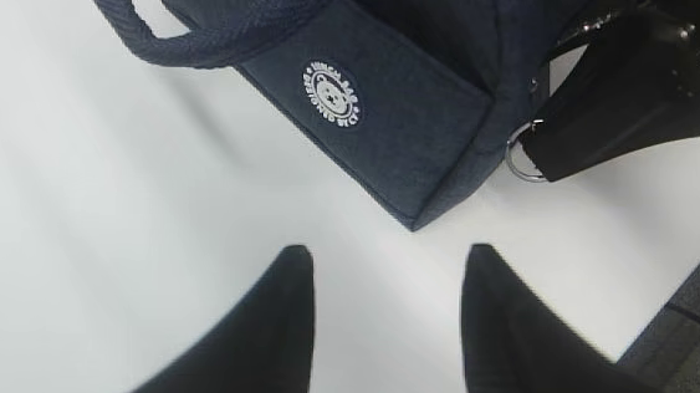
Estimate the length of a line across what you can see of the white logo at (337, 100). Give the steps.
Actual size ≈ 3.4 cm
Edges: (306, 68), (358, 121)
Apparent size = √((358 − 306)² + (121 − 68)²) = 74 px
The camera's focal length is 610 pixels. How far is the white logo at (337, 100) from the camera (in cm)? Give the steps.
Depth = focal length × actual size ÷ apparent size = 610 × 3.4 ÷ 74 = 28.0 cm
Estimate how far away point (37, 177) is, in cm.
33.9
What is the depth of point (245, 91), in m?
0.376
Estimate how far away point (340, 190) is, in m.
0.353
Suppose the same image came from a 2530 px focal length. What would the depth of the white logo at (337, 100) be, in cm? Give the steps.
Depth = focal length × actual size ÷ apparent size = 2530 × 3.4 ÷ 74 = 116.2 cm
